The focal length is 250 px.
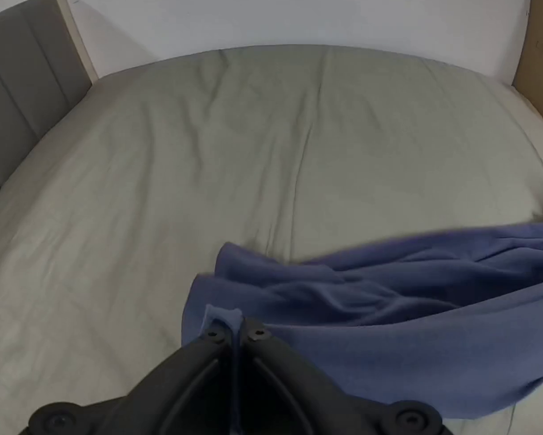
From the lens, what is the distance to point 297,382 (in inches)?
2.54

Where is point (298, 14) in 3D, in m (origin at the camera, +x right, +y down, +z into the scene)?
(0.095, -0.546, 0.543)

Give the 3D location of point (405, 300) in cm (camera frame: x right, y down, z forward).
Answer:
(11.1, 6.5, 18.2)

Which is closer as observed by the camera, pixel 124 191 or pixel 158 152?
pixel 124 191

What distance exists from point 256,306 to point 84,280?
0.17 metres

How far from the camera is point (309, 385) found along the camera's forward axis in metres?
0.06

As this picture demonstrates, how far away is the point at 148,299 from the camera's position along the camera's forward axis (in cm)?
19.1

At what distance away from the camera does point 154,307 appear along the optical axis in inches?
7.35

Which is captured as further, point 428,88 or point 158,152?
point 428,88

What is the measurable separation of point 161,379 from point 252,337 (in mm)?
37

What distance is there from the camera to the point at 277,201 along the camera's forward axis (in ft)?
0.83

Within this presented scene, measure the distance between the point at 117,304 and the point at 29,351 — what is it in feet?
0.40

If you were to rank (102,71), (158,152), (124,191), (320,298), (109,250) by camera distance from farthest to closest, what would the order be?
(102,71) → (158,152) → (124,191) → (109,250) → (320,298)

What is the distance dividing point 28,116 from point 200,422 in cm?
70.3

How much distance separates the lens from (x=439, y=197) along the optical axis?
0.831 feet

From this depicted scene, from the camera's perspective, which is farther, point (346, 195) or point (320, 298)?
point (346, 195)

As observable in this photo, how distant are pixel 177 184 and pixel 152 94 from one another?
309 millimetres

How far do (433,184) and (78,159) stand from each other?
1.684ft

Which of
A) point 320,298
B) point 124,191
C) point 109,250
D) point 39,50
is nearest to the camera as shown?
point 320,298

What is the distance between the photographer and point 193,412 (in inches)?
2.33

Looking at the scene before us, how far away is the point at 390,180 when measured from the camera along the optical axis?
26.9 centimetres

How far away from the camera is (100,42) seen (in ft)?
1.78

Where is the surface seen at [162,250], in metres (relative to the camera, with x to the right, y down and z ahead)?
(-0.101, 0.032, 0.220)
